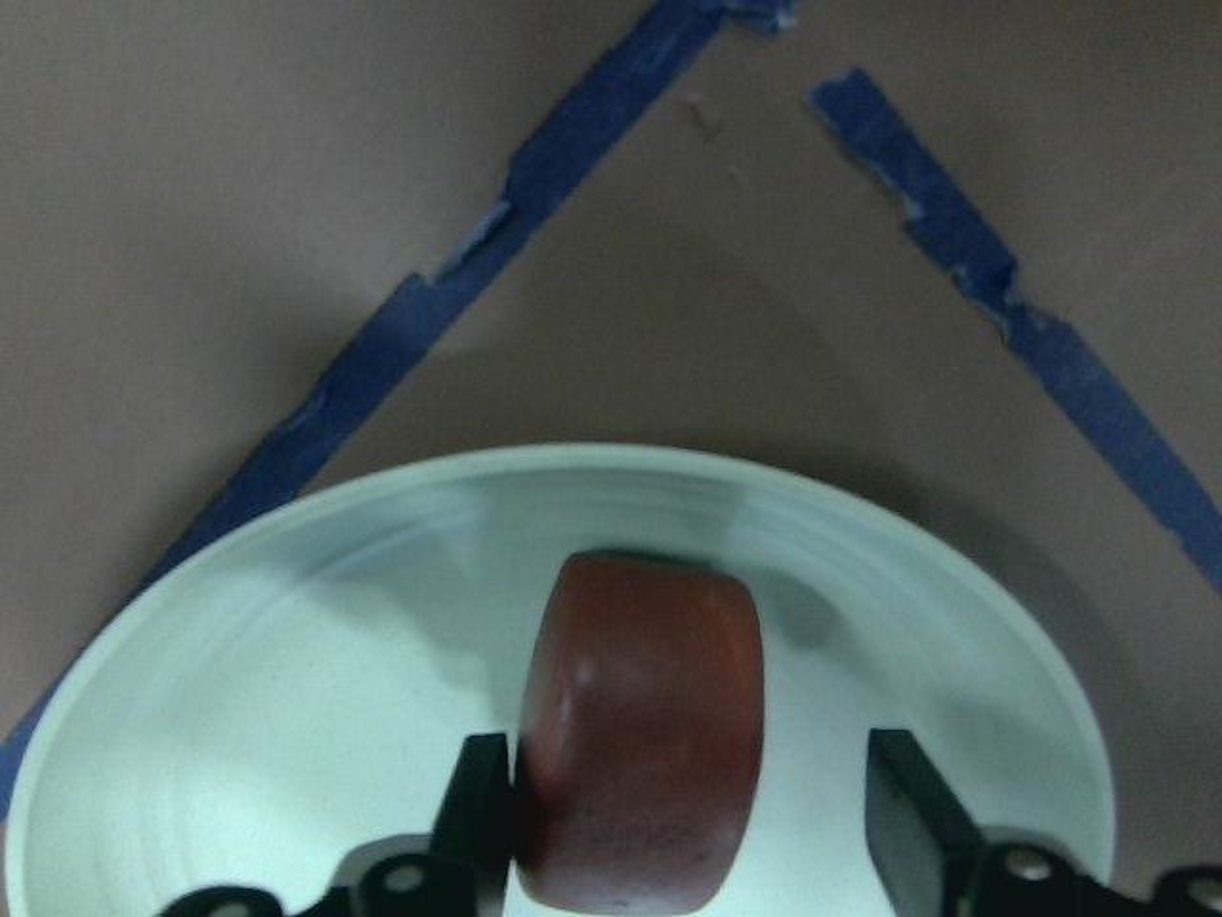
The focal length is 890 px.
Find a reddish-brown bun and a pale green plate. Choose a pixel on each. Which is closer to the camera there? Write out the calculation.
Reddish-brown bun: pixel (642, 746), depth ≈ 12.9 cm
Pale green plate: pixel (287, 707), depth ≈ 16.5 cm
Depths: 12.9 < 16.5
Answer: reddish-brown bun
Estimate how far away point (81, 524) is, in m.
0.154
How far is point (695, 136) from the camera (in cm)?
13.5
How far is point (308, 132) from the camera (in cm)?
13.1
